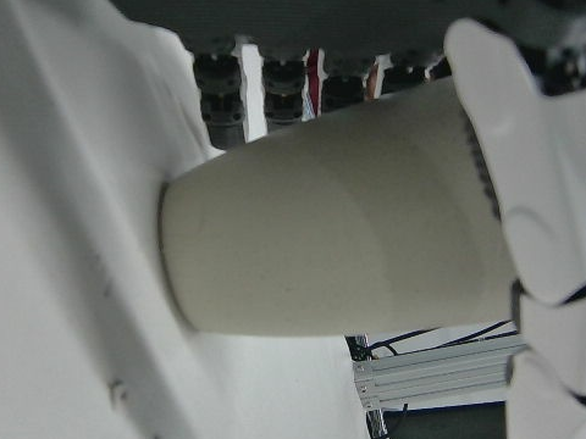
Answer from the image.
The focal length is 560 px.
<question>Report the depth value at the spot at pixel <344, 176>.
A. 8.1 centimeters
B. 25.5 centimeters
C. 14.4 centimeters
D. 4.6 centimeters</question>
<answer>C.</answer>
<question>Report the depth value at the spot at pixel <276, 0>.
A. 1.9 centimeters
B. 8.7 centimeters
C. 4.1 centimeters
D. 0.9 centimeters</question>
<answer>B.</answer>
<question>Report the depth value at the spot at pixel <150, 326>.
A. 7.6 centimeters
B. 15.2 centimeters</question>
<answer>B.</answer>
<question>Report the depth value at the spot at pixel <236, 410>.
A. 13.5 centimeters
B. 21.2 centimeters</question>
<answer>B.</answer>
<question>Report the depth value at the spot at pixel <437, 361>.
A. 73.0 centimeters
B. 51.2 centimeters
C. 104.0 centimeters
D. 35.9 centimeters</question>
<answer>A.</answer>
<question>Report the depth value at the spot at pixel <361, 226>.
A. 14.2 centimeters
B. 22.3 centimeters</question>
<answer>A.</answer>
